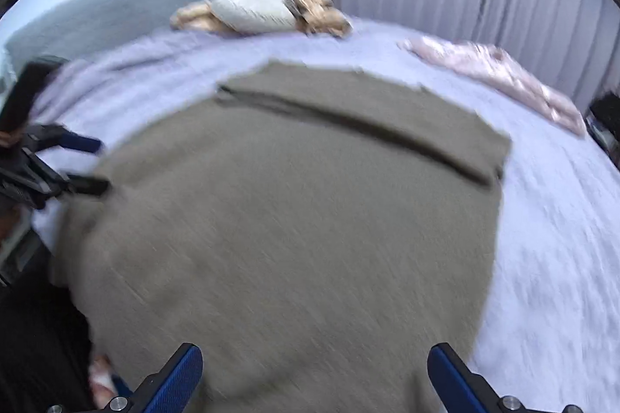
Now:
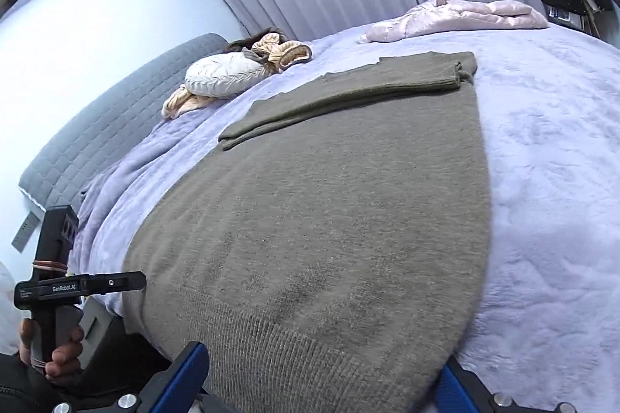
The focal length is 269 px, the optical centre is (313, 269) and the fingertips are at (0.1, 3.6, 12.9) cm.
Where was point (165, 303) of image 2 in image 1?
[102, 287]
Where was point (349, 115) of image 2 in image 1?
[369, 152]
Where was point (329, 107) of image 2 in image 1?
[350, 123]
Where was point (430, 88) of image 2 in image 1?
[462, 168]
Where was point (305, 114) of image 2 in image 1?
[323, 117]
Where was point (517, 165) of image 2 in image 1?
[506, 327]
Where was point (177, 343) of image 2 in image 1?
[110, 338]
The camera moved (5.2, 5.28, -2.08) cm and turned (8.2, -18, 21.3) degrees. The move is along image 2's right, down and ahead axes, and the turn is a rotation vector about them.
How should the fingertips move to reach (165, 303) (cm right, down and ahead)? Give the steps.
Match in image 1: (102, 287)
Lens distortion: too large to triangulate
Depth ≈ 18.5 cm
Right of the camera ≈ -11.5 cm
Down from the camera ≈ 2.7 cm
Offset = (right, down, depth) − fingertips = (-11.5, 2.7, 18.5) − (0.1, 3.6, 12.9) = (-11.6, -0.9, 5.6) cm
Would the fingertips close on that exact spot? no
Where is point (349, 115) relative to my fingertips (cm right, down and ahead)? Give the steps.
Match in image 1: (369, 152)
Lens distortion: large, but it has little effect on this depth
With the camera's turn undone = (369, 152) rotated by (-8.2, 18, -21.3) degrees = (415, 158)
Disparity in x = 415 − 349 = 66 px
Pixels from centre = 415 − 313 = 102 px
Depth = (focal length × move right − pixels from centre × move ahead) ÷ disparity = (269 × 5.2 − 102 × (-2.08)) ÷ 66 = (1398.8 − (-212.16)) ÷ 66 = 1610.96 ÷ 66 = 24.4 cm
Right of the camera ≈ 3.8 cm
Down from the camera ≈ -15.9 cm
Offset = (right, down, depth) − fingertips = (3.8, -15.9, 24.4) − (0.1, 3.6, 12.9) = (3.7, -19.5, 11.5) cm
Would the fingertips close on that exact spot? no
